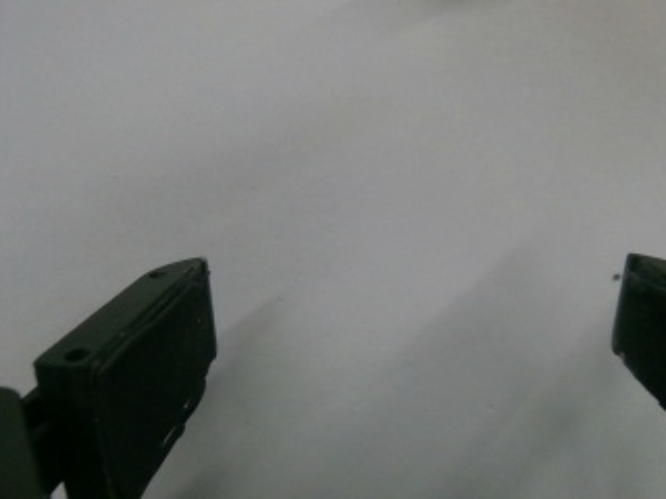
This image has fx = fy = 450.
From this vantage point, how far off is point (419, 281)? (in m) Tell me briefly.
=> In camera coordinates, point (419, 281) has a depth of 0.123 m.
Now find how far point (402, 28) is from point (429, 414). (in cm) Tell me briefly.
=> Taking depth into account, point (429, 414) and point (402, 28) are 14.3 cm apart.
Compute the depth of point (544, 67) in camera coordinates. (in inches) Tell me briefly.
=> Point (544, 67) sits 6.4 in from the camera.
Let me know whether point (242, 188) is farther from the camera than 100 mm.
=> Yes
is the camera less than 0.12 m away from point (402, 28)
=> No
